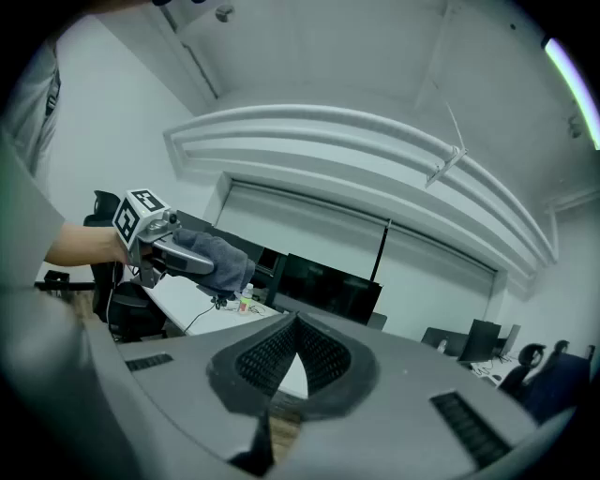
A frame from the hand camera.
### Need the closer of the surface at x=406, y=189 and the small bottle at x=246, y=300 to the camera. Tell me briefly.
The small bottle at x=246, y=300, by the look of it.

